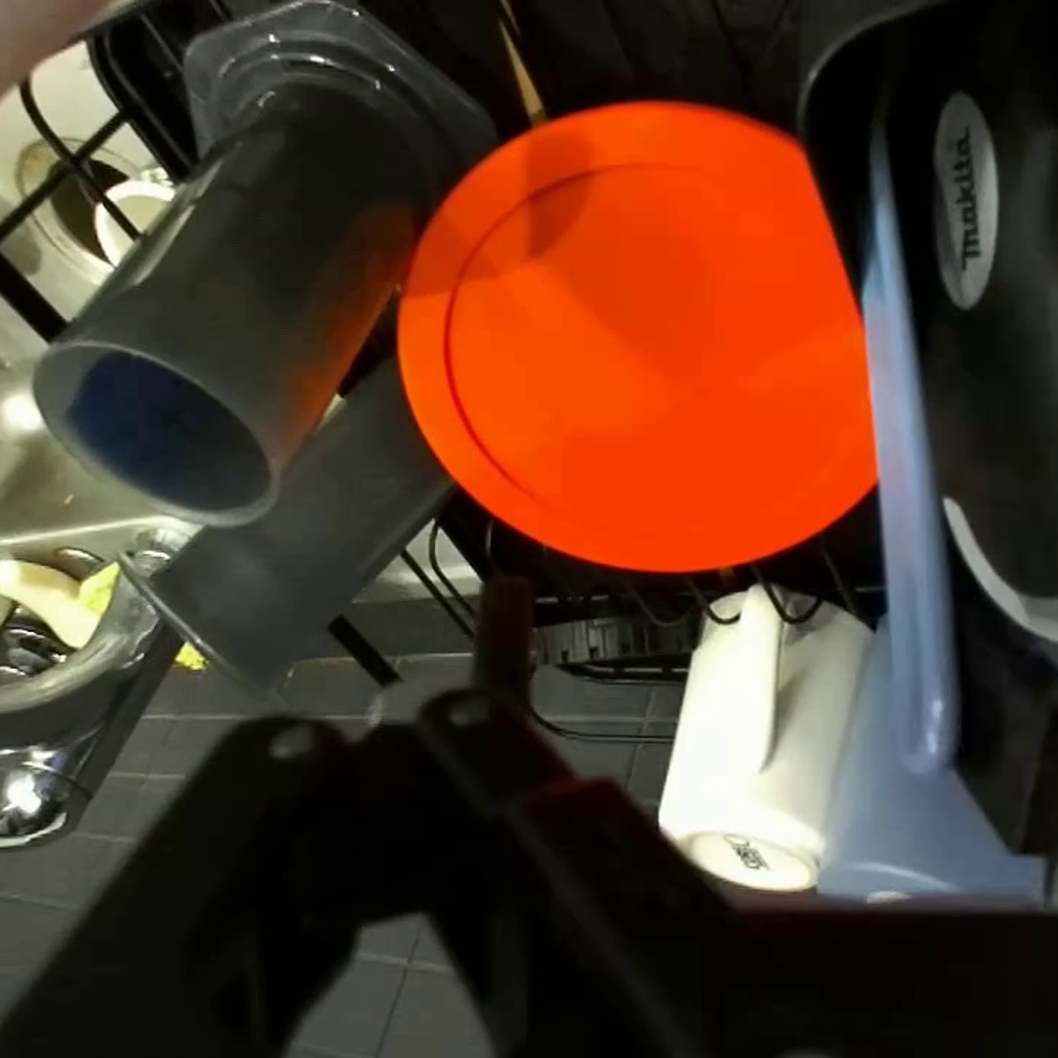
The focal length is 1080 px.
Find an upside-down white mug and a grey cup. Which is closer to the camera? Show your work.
Upside-down white mug: pixel (729, 748), depth ≈ 42.5 cm
Grey cup: pixel (244, 296), depth ≈ 26.7 cm
Depths: 26.7 < 42.5
Answer: grey cup
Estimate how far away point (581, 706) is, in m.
0.567
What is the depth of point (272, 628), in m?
0.365
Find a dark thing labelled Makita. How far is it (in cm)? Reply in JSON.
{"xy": [1008, 382], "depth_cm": 18.1}
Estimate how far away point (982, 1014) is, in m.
0.082
